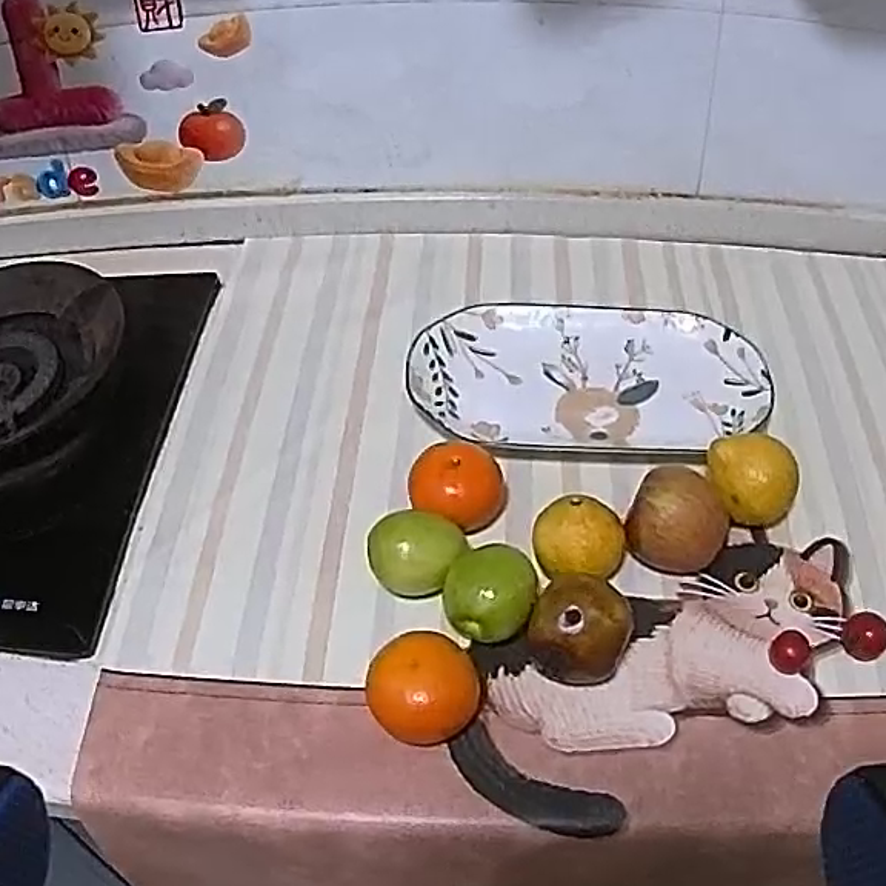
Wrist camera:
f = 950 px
Looking from the camera, on which side of the yellow fruit at [574, 536] would you fail to find the small orange at [420, 682], left or right? -> Right.
Photographed from the same distance, which would take up fewer pixels in the image, the small orange at [420, 682] or the patterned oval plate at [505, 376]? -> The small orange.
Which would leave more of the scene visible when the robot holds it up to its camera, the patterned oval plate at [505, 376] or the small orange at [420, 682]? -> The small orange.
Would nudging the small orange at [420, 682] leftward in the camera's view give it more room from the yellow fruit at [574, 536]? -> Yes.
